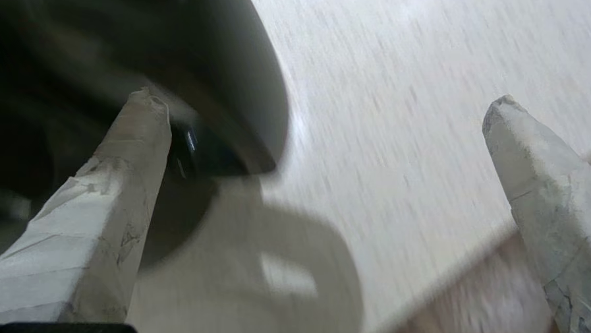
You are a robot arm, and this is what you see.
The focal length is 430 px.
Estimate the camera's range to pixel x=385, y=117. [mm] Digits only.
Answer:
244
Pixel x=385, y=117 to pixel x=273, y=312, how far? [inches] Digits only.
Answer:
4.9
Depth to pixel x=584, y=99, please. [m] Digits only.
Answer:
0.242
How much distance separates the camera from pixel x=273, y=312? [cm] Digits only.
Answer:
22.5
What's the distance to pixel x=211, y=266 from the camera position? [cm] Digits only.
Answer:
23.2
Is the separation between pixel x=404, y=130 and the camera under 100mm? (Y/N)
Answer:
N
